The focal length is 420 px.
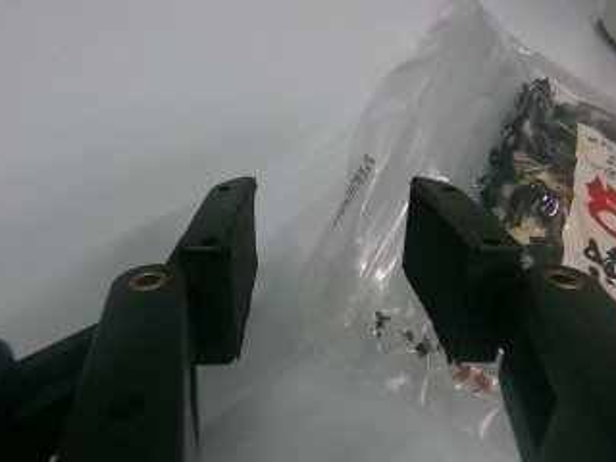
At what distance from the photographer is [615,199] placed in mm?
155

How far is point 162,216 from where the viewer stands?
0.124 metres

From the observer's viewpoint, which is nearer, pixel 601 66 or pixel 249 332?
pixel 249 332

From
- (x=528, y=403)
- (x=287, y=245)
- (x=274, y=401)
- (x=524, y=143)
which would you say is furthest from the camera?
(x=524, y=143)

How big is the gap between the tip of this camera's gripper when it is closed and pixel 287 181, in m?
0.038

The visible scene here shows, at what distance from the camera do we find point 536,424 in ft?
0.212

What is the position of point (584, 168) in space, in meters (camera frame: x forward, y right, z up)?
(0.159, 0.106, 0.024)

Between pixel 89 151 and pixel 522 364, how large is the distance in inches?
4.98

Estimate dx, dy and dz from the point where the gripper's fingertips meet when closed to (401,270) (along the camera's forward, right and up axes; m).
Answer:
(0.014, 0.023, -0.016)

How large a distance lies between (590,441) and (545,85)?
182mm

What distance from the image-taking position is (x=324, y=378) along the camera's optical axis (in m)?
0.117

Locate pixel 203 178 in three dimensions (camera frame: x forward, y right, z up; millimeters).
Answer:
(134, -34, 17)

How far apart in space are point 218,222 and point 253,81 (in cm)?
9.1

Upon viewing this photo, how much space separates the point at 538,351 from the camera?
0.064 m

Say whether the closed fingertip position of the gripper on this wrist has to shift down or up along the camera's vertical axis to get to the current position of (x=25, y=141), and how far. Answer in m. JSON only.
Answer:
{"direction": "up", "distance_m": 0.022}

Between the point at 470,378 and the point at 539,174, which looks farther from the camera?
the point at 539,174

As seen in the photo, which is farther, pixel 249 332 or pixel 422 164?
pixel 422 164

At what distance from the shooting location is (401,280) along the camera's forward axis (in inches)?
4.72

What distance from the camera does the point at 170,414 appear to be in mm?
50

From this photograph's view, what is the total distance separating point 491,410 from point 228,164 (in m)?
0.109

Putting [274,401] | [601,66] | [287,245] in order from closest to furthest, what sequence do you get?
[274,401] → [287,245] → [601,66]

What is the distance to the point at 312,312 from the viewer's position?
124 mm

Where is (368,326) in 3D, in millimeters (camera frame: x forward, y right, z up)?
(114, 16, -26)

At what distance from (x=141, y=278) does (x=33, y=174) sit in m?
0.070

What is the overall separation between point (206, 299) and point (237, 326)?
1.1 centimetres

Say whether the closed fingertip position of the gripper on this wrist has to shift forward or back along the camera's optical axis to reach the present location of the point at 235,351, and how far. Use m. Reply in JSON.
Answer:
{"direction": "back", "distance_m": 0.023}

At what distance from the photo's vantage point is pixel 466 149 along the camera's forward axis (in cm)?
15.1
